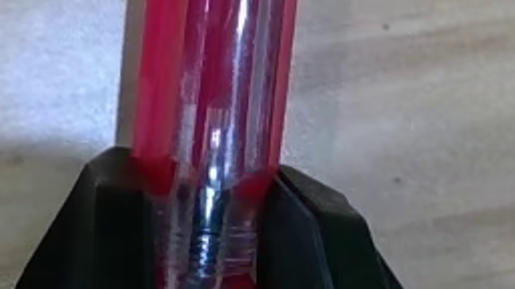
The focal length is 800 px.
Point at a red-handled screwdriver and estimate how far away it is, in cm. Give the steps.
Location: (215, 21)
Edges: (141, 62), (287, 77)
Size in the image = √((287 − 141)² + (77 − 62)²) = 147 px
True size ≈ 2.0 cm
Distance = focal length × true size ÷ size in the image = 800 × 2.0 ÷ 147 = 10.9 cm
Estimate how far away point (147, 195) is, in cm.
9.8
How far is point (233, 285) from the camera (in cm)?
10.9
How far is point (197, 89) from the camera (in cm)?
10.7
